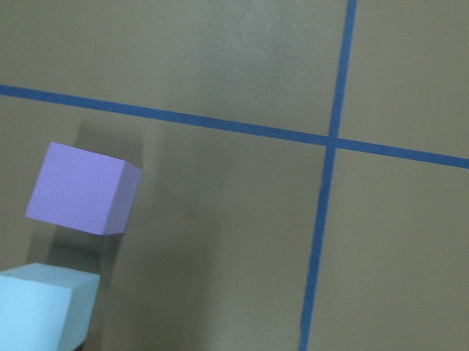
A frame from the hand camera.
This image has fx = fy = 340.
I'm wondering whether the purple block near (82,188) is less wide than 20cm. yes
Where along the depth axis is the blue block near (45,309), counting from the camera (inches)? around 9.3in
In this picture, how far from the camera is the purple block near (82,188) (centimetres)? around 26.0cm
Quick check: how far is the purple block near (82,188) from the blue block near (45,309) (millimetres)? around 89mm
